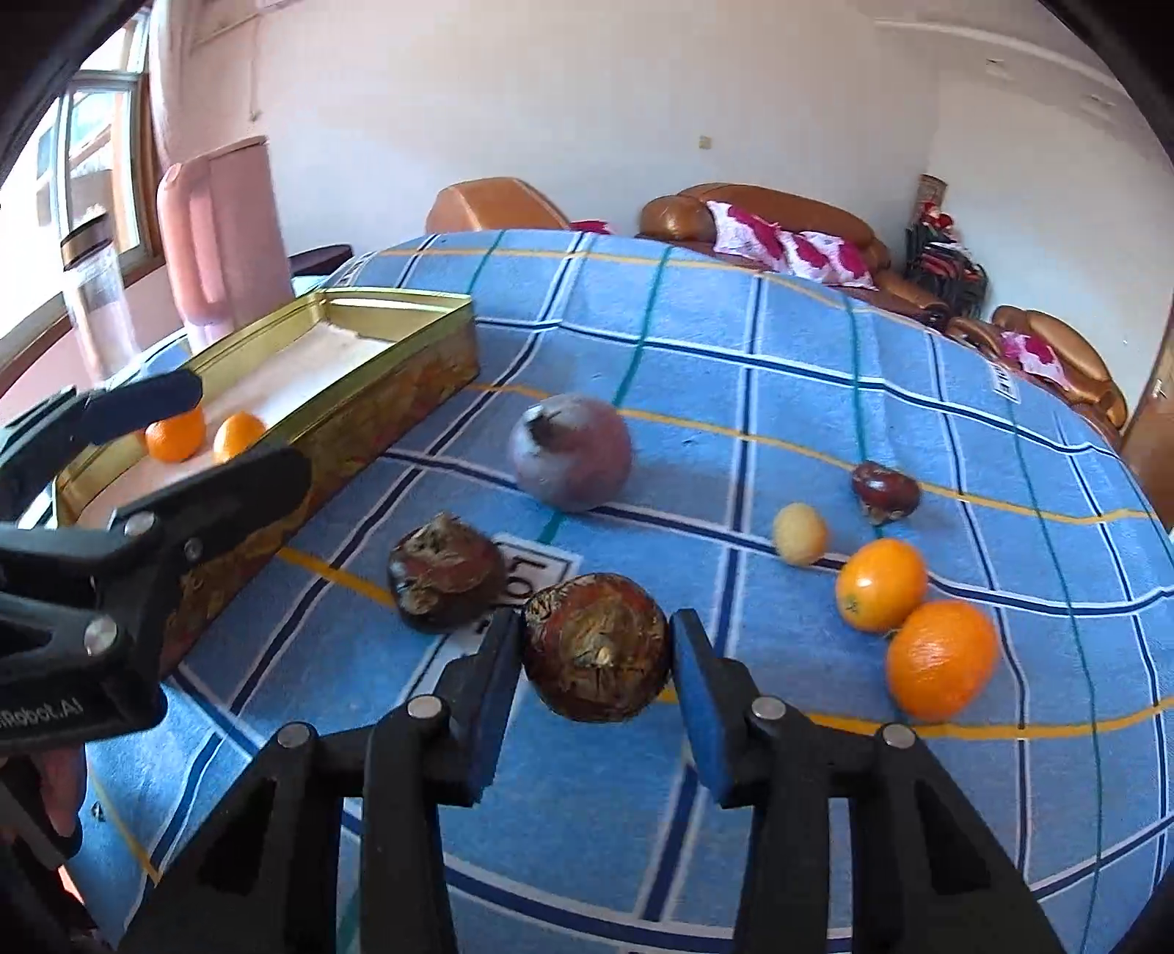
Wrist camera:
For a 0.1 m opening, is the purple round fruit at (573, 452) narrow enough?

yep

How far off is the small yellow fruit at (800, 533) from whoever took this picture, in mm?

169 mm

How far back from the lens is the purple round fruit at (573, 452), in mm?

167 mm

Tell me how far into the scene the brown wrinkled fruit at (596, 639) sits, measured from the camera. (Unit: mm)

103 mm

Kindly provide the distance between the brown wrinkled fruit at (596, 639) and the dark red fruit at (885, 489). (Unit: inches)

6.6 in

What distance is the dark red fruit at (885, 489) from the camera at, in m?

0.184 m

